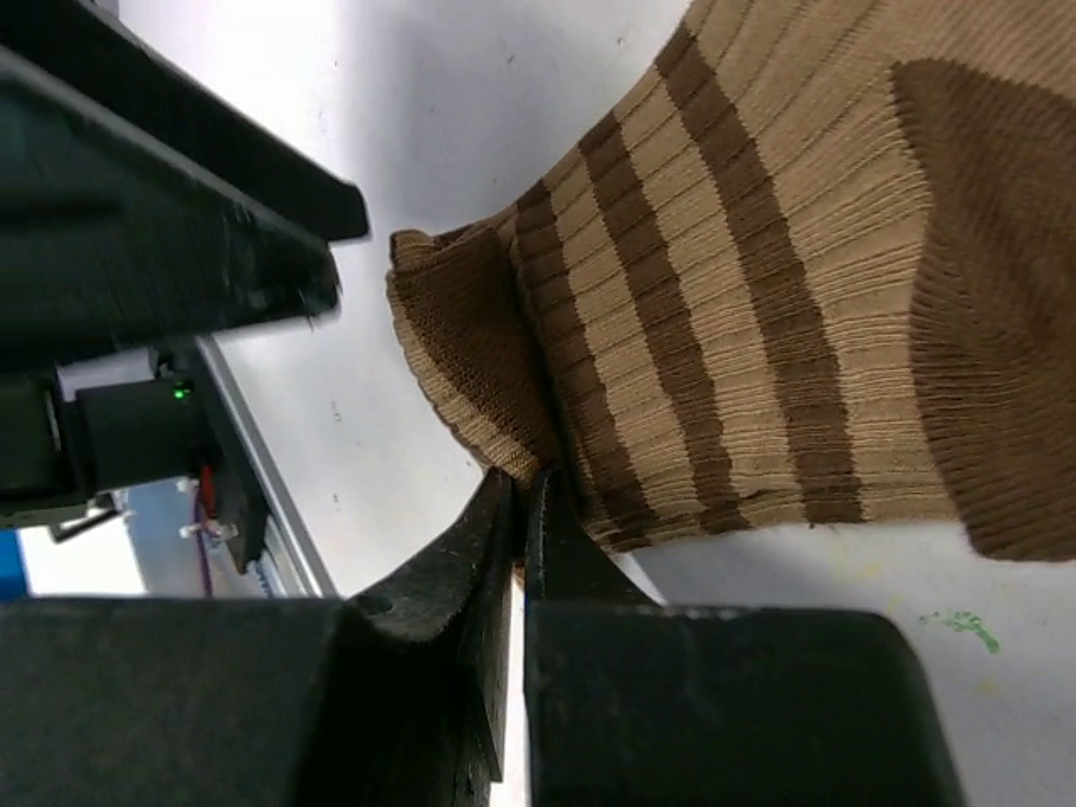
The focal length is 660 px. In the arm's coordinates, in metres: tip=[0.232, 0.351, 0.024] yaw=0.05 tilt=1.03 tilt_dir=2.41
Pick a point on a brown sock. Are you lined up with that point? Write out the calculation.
Brown sock: at (782, 301)
Where the gripper would land if lowered straight down: (545, 477)
Offset right in the picture ≈ 0.057 m
Offset up in the picture ≈ 0.043 m
Picture right, in the arm's axes = (cos(yaw), sin(yaw)) = (cos(0.05), sin(0.05)) = (0.999, 0.050)
Picture up, in the arm's axes = (-sin(yaw), cos(yaw)) = (-0.050, 0.999)
Move = offset right * picture right + offset up * picture up = 0.057 * (0.999, 0.050) + 0.043 * (-0.050, 0.999) = (0.055, 0.046) m
Target = tip + move = (0.232, 0.351) + (0.055, 0.046) = (0.287, 0.397) m
Length of the move = sqrt(0.055^2 + 0.046^2) = 0.072 m
Lined up (within 0.02 m)? 0.072 >= 0.02, so no
